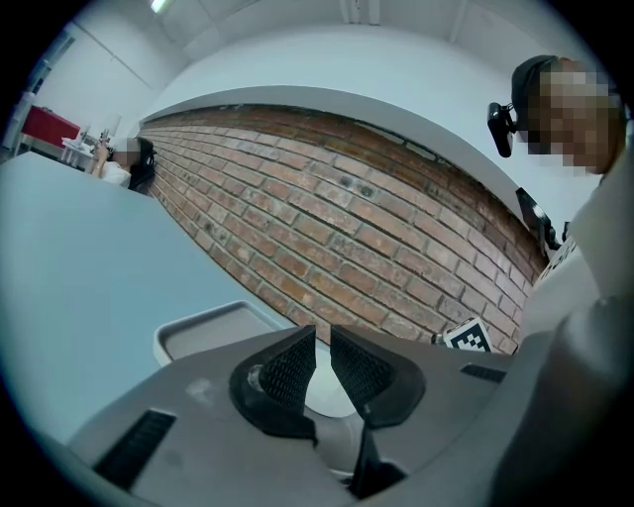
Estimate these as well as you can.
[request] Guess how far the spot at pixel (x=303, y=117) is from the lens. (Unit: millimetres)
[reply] ~481 mm
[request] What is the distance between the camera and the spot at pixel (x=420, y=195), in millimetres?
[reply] ~384 mm
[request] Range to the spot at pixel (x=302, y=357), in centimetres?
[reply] ~9 cm
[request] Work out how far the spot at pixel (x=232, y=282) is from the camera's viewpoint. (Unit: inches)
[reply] ~17 in
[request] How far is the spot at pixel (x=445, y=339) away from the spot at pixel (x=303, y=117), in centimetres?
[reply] ~79 cm
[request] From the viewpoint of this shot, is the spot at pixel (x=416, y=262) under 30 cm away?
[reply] no
